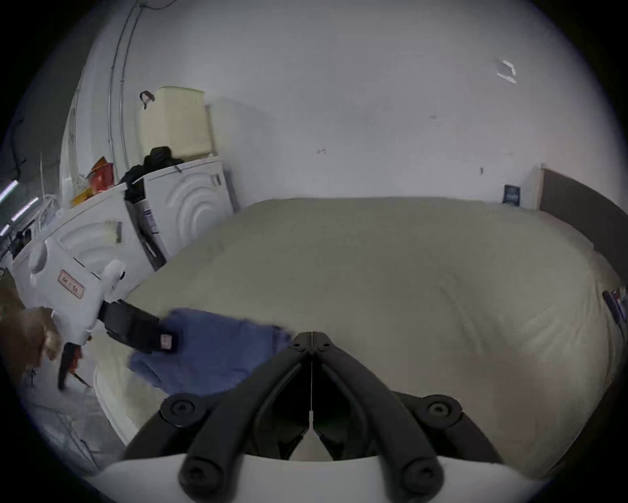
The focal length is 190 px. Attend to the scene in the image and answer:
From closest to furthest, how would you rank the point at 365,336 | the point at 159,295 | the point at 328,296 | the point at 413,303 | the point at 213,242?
the point at 365,336 < the point at 413,303 < the point at 328,296 < the point at 159,295 < the point at 213,242

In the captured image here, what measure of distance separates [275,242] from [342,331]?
0.36m

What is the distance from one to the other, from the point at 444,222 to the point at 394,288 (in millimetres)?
427

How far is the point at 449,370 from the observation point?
0.16m

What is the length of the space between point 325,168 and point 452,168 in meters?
0.74

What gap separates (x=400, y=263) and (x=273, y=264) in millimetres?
290

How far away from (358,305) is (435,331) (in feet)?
0.43

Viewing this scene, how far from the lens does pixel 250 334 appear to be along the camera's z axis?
235 millimetres

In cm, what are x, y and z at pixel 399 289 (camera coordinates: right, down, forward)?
(15.3, 6.7, 30.5)

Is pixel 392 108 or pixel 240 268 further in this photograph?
pixel 392 108

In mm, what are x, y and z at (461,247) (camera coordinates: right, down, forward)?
(387, -13, 390)

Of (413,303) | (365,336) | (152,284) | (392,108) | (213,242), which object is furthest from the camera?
(392,108)

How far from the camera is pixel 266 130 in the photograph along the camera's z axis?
3.009 ft

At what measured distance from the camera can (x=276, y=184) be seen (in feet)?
3.55

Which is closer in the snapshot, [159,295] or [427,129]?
[159,295]

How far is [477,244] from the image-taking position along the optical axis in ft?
1.27

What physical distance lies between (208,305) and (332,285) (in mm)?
250

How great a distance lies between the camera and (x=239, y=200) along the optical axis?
1.19 meters

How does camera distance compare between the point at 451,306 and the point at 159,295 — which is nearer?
the point at 451,306

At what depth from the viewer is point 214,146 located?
1013mm

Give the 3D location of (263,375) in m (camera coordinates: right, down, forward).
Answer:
(-0.021, 0.051, 0.064)

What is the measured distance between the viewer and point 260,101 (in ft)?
2.71

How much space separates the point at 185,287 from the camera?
1.267ft
